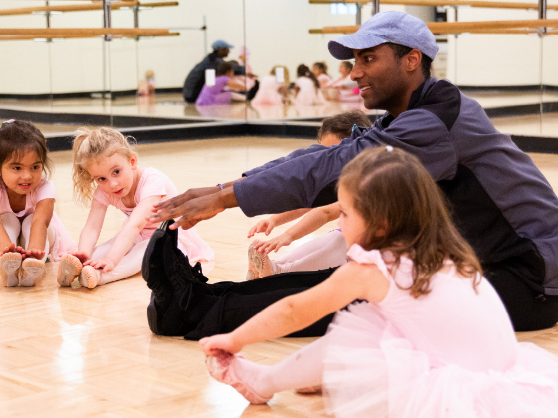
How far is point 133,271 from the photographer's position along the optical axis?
2.57 meters

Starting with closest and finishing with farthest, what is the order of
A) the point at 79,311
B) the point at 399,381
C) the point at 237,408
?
1. the point at 399,381
2. the point at 237,408
3. the point at 79,311

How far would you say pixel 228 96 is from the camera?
7.98 meters

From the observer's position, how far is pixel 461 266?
1.34 metres

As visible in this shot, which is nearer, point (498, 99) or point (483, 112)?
point (483, 112)

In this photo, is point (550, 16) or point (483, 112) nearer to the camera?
point (483, 112)

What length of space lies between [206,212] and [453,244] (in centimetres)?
50

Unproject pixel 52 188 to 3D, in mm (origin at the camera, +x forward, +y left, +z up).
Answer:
(2717, 760, 70)

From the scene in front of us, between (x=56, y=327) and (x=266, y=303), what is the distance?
0.55 meters

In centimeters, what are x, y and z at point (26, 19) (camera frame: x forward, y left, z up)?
(704, 219, 165)

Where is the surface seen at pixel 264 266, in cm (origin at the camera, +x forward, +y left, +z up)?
(225, 4, -16)

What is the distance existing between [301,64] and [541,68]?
2443mm

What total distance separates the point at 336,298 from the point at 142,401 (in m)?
0.46

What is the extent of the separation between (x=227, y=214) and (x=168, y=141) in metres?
3.66

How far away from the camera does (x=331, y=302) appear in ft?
4.26

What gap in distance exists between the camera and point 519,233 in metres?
1.82

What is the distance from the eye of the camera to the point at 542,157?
555 centimetres

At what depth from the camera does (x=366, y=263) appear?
1279 mm

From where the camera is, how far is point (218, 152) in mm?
6167

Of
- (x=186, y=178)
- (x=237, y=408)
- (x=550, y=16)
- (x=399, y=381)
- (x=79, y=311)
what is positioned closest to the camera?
(x=399, y=381)

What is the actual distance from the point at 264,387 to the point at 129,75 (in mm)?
6220

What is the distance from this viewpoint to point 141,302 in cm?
227

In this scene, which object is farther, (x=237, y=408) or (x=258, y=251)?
(x=258, y=251)
